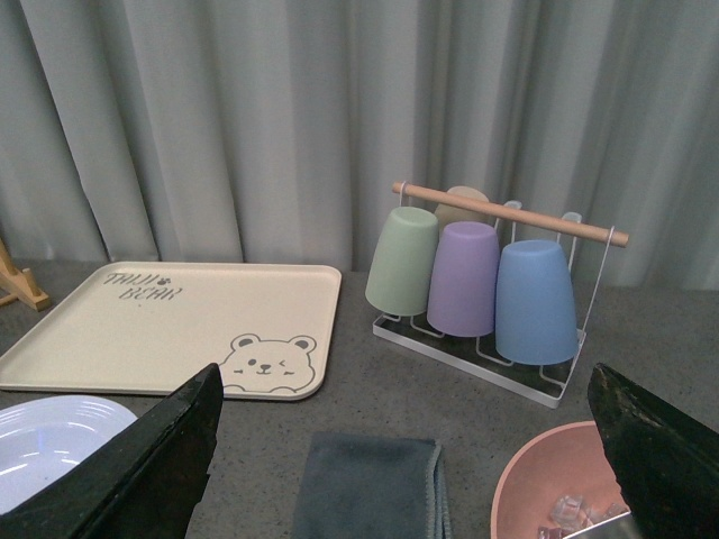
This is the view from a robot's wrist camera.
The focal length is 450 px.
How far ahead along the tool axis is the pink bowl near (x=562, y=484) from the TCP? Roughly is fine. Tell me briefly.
About 0.13 meters.
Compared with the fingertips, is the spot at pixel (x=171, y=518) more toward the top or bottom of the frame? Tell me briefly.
The spot at pixel (x=171, y=518) is closer to the bottom edge than the fingertips.
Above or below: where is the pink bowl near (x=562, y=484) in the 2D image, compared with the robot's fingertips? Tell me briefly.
In the 2D image, the pink bowl near (x=562, y=484) is below the robot's fingertips.
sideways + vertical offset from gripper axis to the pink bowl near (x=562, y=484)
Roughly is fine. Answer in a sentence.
Shift 0.14 meters to the right and 0.22 meters down.
